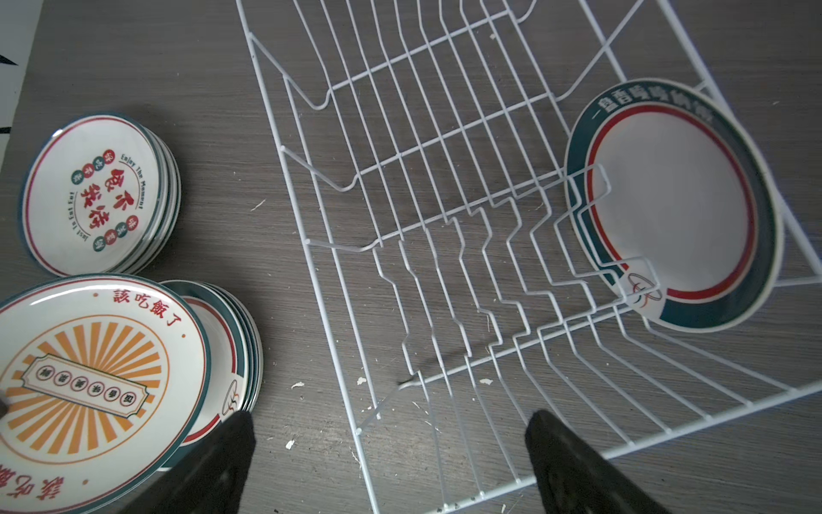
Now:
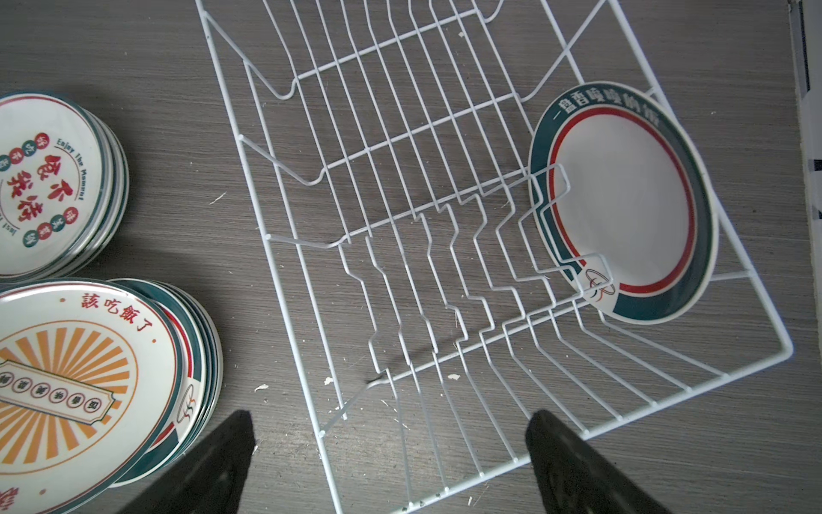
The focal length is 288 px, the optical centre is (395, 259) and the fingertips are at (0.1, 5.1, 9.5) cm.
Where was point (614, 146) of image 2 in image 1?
[661, 144]
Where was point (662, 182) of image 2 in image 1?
[716, 182]
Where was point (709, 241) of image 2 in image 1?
[772, 244]
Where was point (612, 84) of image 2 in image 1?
[658, 81]
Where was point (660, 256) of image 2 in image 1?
[714, 260]
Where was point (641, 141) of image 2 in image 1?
[691, 139]
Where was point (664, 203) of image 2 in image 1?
[719, 204]
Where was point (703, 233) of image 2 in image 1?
[765, 235]
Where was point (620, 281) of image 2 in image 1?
[668, 286]
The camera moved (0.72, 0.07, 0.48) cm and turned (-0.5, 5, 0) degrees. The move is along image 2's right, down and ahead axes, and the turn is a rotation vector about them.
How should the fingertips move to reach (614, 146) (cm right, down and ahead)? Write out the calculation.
In image 1: (661, 144)
Lens distortion: small
With the camera's turn undone = (661, 144) rotated by (0.5, -5, 0) degrees = (619, 149)
Parallax in x = 619 − 614 = 5 px, too small to triangulate
Estimated depth ≈ 21.0 cm
Right of the camera ≈ 16.0 cm
Down from the camera ≈ -7.7 cm
Offset = (right, down, depth) − fingertips = (16.0, -7.7, 21.0) − (0.1, 5.1, 9.5) = (15.9, -12.8, 11.5) cm
Would closing now pinch that exact spot? no
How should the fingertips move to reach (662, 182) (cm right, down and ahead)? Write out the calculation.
In image 1: (716, 182)
Lens distortion: small
With the camera's turn undone = (716, 182) rotated by (0.5, -5, 0) degrees = (665, 186)
Parallax in y = 186 − 182 = 4 px, too small to triangulate
Estimated depth ≈ 18.5 cm
Right of the camera ≈ 17.2 cm
Down from the camera ≈ -4.6 cm
Offset = (right, down, depth) − fingertips = (17.2, -4.6, 18.5) − (0.1, 5.1, 9.5) = (17.1, -9.7, 9.0) cm
Would closing now pinch that exact spot? no
